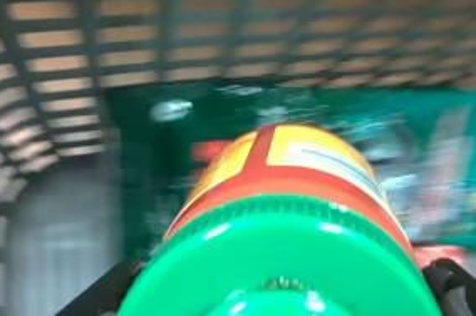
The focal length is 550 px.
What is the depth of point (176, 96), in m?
0.314
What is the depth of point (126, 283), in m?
0.084
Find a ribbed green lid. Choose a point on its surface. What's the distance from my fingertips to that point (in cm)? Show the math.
Where the fingertips would meet: pixel (285, 289), depth: about 9.5 cm
Ribbed green lid: pixel (279, 305), depth: about 6.9 cm
Forward = object depth - fingertip depth = 6.9 - 9.5 = -2.6 cm
Right of the fingertips: about -0.1 cm
Down from the fingertips: about -0.7 cm
Total distance = sqrt(forward^2 + right^2 + down^2) = sqrt((-2.6)^2 + (-0.1)^2 + (-0.7)^2) = 2.7 cm
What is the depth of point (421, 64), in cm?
34.4
